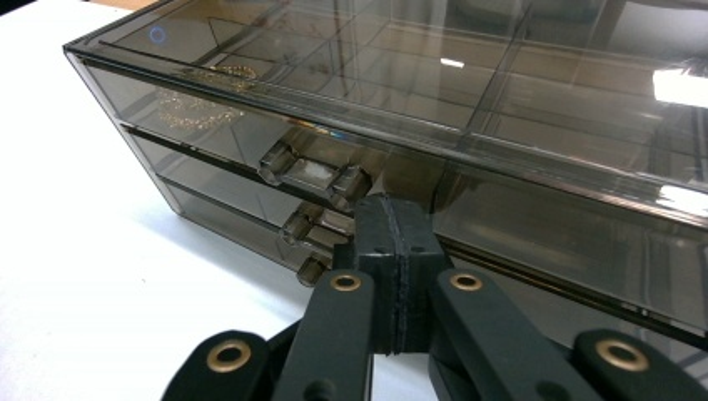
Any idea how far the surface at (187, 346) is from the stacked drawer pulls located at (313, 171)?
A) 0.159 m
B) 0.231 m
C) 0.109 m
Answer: C)
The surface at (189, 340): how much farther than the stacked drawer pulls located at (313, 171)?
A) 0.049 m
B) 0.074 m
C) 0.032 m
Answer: A)
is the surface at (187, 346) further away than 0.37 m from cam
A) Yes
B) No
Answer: B)
